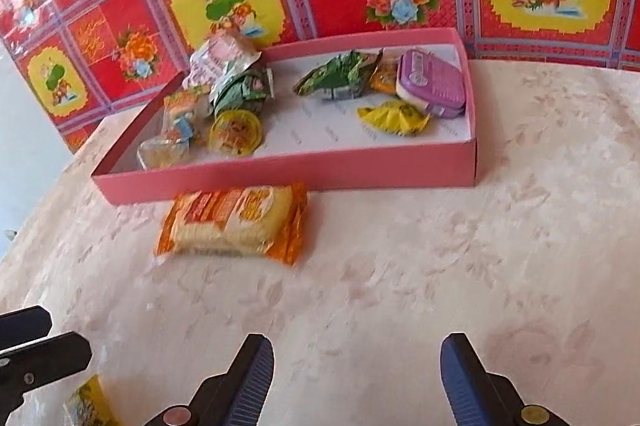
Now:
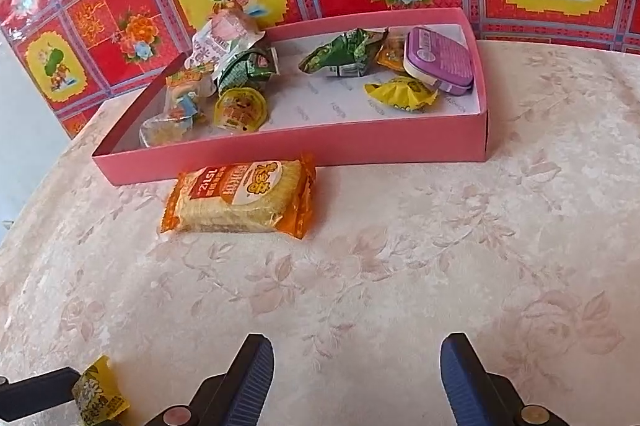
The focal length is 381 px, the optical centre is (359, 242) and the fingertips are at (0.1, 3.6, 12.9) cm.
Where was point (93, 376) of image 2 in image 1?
[87, 396]
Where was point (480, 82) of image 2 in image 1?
[471, 106]
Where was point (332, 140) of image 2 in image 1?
[324, 166]
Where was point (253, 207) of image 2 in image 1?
[245, 234]
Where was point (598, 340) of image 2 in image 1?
[581, 368]
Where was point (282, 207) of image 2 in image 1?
[273, 234]
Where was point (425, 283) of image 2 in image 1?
[412, 311]
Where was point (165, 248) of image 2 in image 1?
[161, 271]
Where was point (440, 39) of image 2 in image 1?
[433, 62]
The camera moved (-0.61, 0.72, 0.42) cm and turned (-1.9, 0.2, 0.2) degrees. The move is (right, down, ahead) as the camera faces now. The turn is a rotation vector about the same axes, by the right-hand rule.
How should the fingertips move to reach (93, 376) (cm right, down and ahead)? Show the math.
Same point in image 1: (87, 396)
Lens distortion: too large to triangulate
Depth by eye ≈ 14.3 cm
Right of the camera ≈ -12.9 cm
Down from the camera ≈ 6.5 cm
Offset = (right, down, depth) − fingertips = (-12.9, 6.5, 14.3) − (0.1, 3.6, 12.9) = (-13.0, 2.9, 1.4) cm
Is that point where the fingertips would close? no
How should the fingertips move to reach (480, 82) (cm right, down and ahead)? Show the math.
Same point in image 1: (471, 106)
Lens distortion: too large to triangulate
Depth by eye ≈ 20.0 cm
Right of the camera ≈ 7.0 cm
Down from the camera ≈ -9.4 cm
Offset = (right, down, depth) − fingertips = (7.0, -9.4, 20.0) − (0.1, 3.6, 12.9) = (6.9, -13.0, 7.1) cm
Is that point where the fingertips would close? no
